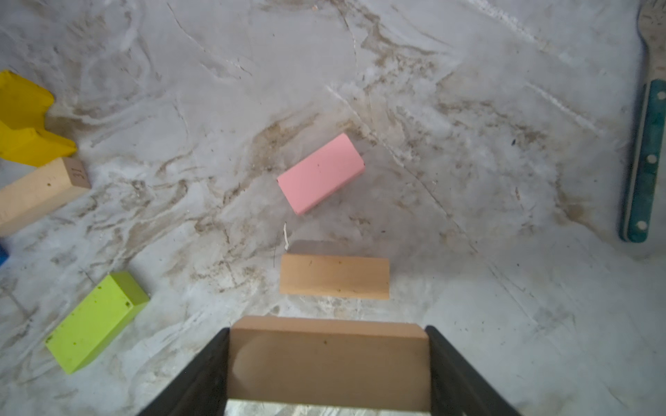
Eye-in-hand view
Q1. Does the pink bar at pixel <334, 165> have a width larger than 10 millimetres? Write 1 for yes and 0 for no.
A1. 1

